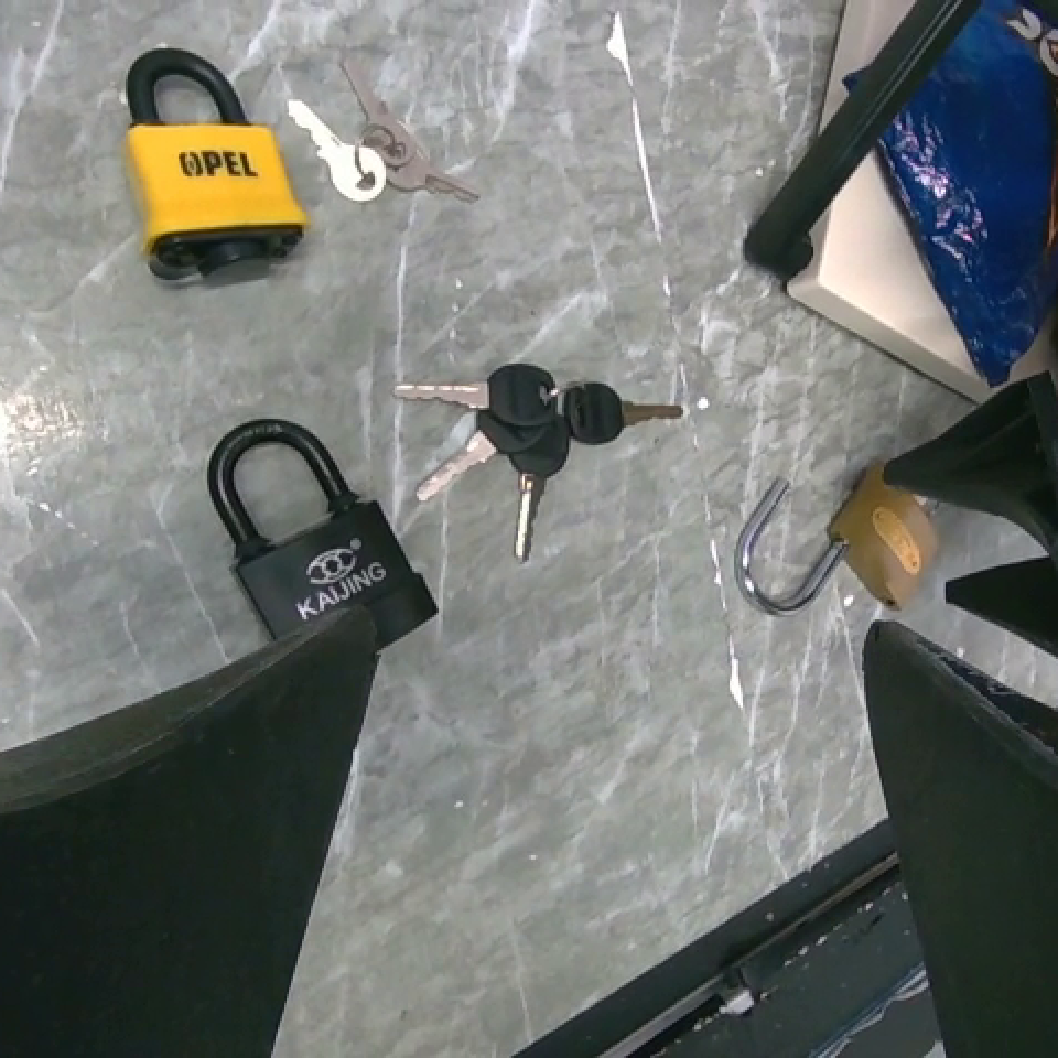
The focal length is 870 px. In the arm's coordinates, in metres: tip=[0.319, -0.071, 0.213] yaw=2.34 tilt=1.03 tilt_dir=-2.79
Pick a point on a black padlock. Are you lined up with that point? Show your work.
Black padlock: at (349, 560)
Going straight down, the gripper lands at: (349, 589)
Error right in the image ≈ 0.000 m
Error up in the image ≈ 0.010 m
Image right, in the arm's axes = (cos(yaw), sin(yaw)) = (cos(2.34), sin(2.34)) = (-0.696, 0.718)
Image up, in the arm's axes = (-sin(yaw), cos(yaw)) = (-0.718, -0.696)
Move = error right × image right + error up × image up = 0.000 × (-0.696, 0.718) + 0.010 × (-0.718, -0.696) = (-0.007, -0.007) m
Target = tip + move = (0.319, -0.071) + (-0.007, -0.007) = (0.312, -0.078) m
Distance to move = √((-0.007)² + (-0.007)²) = 0.010 m
Lined up (within 0.02 m)? 0.010 < 0.02, so yes
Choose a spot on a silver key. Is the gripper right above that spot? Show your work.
Silver key: at (481, 450)
Going straight down, the gripper lands at: (349, 589)
Error right in the image ≈ 0.056 m
Error up in the image ≈ 0.054 m
Image right, in the arm's axes = (cos(yaw), sin(yaw)) = (cos(2.34), sin(2.34)) = (-0.696, 0.718)
Image up, in the arm's axes = (-sin(yaw), cos(yaw)) = (-0.718, -0.696)
Move = error right × image right + error up × image up = 0.056 × (-0.696, 0.718) + 0.054 × (-0.718, -0.696) = (-0.078, 0.003) m
Target = tip + move = (0.319, -0.071) + (-0.078, 0.003) = (0.241, -0.068) m
Distance to move = √((-0.078)² + 0.003²) = 0.078 m
Lined up (within 0.02 m)? 0.078 ≥ 0.02, so no
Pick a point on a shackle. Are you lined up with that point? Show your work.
Shackle: at (157, 65)
Going straight down, the gripper lands at: (349, 589)
Error right in the image ≈ -0.062 m
Error up in the image ≈ 0.166 m
Image right, in the arm's axes = (cos(yaw), sin(yaw)) = (cos(2.34), sin(2.34)) = (-0.696, 0.718)
Image up, in the arm's axes = (-sin(yaw), cos(yaw)) = (-0.718, -0.696)
Move = error right × image right + error up × image up = -0.062 × (-0.696, 0.718) + 0.166 × (-0.718, -0.696) = (-0.076, -0.160) m
Target = tip + move = (0.319, -0.071) + (-0.076, -0.160) = (0.243, -0.231) m
Distance to move = √((-0.076)² + (-0.160)²) = 0.177 m
Lined up (within 0.02 m)? 0.177 ≥ 0.02, so no
